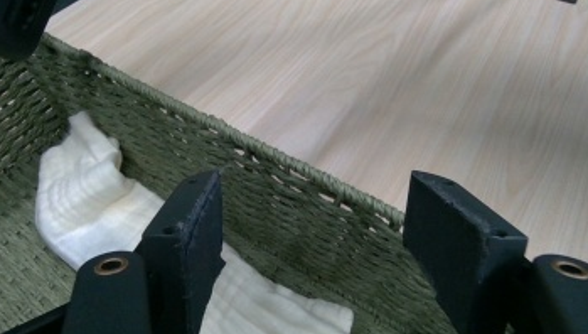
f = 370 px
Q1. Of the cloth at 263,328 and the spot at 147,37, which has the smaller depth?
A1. the cloth at 263,328

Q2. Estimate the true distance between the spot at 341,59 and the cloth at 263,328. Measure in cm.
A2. 28.6 cm

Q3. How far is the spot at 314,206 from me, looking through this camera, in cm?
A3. 18.7 cm

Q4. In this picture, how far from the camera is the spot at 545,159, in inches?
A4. 12.9 in

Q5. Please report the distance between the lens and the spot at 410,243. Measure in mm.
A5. 101 mm

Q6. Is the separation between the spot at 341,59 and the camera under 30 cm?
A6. no

